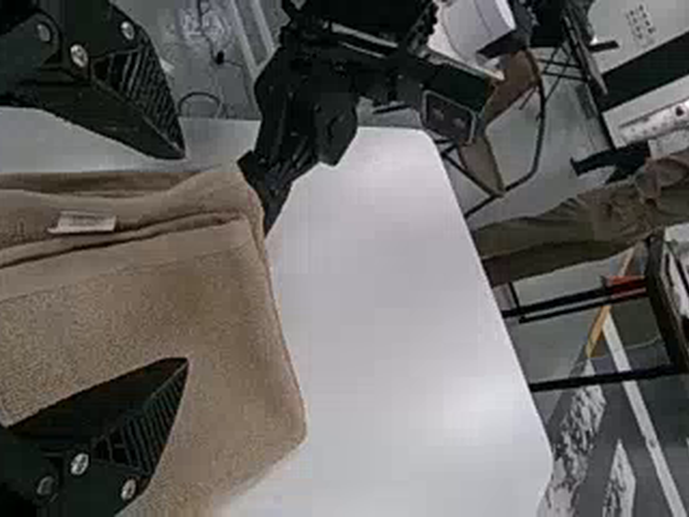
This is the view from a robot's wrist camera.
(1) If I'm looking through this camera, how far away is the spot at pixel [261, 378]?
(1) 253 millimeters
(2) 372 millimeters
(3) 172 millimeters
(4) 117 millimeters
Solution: 2
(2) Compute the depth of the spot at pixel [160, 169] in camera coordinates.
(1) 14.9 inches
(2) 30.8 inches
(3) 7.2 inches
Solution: 1
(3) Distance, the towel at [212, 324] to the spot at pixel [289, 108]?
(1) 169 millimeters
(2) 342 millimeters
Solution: 1
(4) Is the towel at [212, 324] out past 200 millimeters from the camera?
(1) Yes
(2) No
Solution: 1
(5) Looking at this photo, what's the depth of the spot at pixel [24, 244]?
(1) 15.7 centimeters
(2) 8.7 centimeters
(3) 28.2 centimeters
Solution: 3
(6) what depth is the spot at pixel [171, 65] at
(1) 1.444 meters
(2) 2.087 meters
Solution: 1
